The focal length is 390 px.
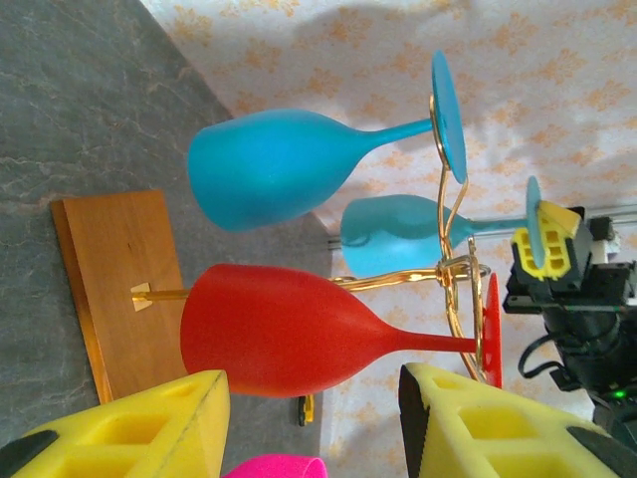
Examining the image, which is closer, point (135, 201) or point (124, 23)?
point (135, 201)

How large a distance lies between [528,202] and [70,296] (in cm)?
40.8

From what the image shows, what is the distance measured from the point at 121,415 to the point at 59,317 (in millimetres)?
327

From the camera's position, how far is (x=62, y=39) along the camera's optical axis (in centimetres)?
36.5

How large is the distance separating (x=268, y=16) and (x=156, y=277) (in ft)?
1.102

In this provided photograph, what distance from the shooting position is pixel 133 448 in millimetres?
60

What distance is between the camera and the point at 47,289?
1.084 ft

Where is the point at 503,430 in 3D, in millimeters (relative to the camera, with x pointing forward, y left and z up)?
(70, -34, -34)

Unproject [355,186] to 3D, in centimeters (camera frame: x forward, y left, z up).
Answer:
(80.7, -8.7, 10.9)

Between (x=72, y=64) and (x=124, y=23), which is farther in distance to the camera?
(x=124, y=23)

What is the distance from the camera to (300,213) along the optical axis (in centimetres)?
27.3

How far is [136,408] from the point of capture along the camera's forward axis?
0.072m

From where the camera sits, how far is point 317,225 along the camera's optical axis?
0.920 metres

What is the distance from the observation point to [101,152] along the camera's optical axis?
392 mm

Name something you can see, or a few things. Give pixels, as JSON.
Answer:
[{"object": "red glass", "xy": [279, 329]}]

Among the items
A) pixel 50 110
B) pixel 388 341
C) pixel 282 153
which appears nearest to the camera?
pixel 388 341

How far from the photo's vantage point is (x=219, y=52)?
0.525 meters

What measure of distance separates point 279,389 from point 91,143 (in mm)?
318
